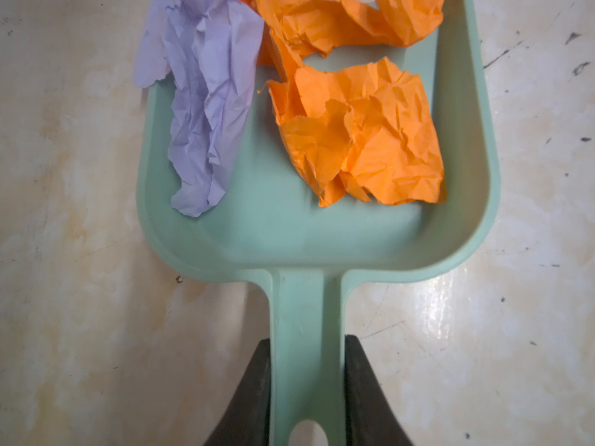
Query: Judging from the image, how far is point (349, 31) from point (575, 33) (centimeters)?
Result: 10.6cm
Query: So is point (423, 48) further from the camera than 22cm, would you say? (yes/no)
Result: no
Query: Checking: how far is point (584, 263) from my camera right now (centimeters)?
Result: 10.9cm
